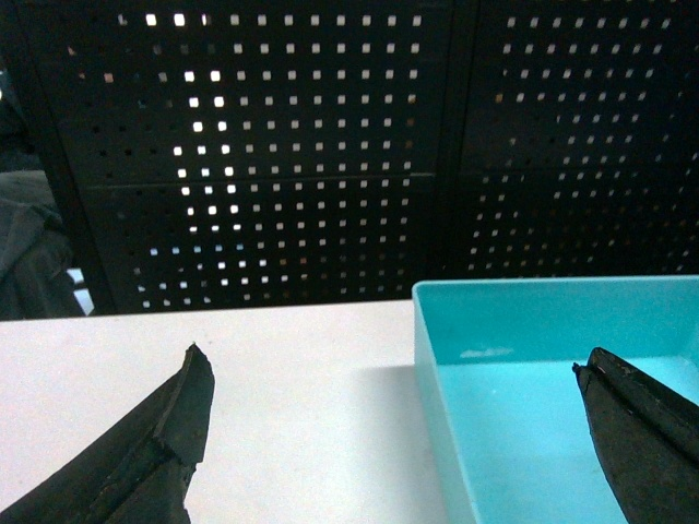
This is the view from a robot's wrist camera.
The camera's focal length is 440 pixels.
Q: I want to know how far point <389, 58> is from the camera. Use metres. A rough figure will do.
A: 0.64 metres from the camera.
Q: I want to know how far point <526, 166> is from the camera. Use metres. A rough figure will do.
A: 0.76 metres from the camera.
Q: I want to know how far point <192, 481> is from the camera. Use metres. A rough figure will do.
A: 0.35 metres from the camera.
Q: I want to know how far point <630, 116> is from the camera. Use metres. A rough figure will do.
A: 0.74 metres from the camera.
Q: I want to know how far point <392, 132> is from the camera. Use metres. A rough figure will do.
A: 0.70 metres from the camera.
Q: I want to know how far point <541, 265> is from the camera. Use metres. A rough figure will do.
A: 0.88 metres from the camera.
